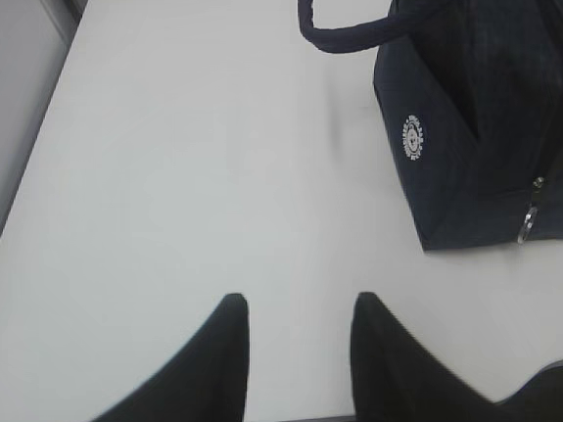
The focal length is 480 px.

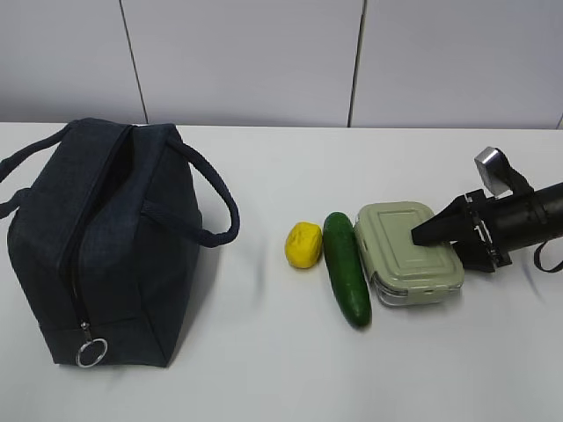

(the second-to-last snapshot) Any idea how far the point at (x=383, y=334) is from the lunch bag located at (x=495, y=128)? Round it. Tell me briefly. ~9 inches
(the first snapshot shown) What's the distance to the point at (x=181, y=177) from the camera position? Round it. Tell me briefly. Estimated at 19 inches.
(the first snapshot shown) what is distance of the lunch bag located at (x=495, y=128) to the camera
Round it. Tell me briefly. Depth: 11 inches.
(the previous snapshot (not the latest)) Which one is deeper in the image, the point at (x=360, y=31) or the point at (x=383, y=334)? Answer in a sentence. The point at (x=360, y=31) is more distant.
